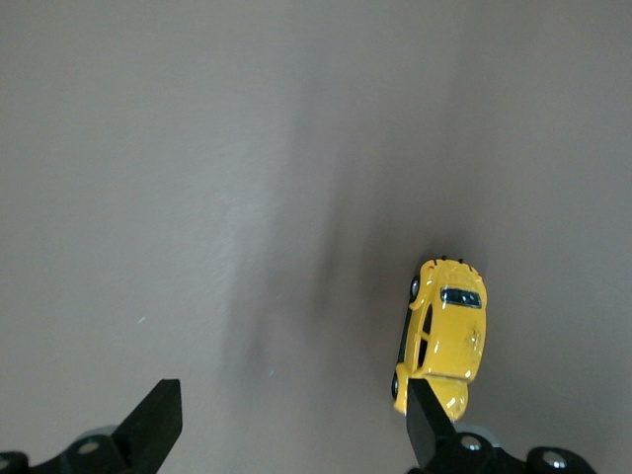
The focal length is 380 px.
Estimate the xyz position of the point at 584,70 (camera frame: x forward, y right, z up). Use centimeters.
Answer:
(26.3, 18.4, 11.9)

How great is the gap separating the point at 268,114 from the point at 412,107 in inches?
3.83

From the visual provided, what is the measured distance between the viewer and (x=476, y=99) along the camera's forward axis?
0.261 meters

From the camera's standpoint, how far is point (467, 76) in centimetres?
26.0

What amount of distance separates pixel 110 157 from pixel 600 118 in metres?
0.336

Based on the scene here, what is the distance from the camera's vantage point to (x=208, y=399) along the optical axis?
0.260 metres

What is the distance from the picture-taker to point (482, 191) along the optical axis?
0.264 meters

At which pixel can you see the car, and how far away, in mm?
[446,331], 231 mm

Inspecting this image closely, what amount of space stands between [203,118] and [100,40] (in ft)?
0.271

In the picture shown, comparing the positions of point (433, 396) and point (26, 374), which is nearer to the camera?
point (433, 396)

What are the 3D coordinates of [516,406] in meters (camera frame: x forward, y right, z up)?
(0.271, 0.142, -0.118)

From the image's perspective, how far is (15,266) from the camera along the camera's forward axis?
250 mm

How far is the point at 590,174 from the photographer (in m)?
0.267

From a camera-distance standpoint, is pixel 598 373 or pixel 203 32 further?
pixel 598 373

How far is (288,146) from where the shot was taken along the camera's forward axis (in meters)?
0.256

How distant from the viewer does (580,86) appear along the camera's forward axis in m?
0.264

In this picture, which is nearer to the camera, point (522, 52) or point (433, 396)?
point (433, 396)

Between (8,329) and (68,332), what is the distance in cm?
3.9
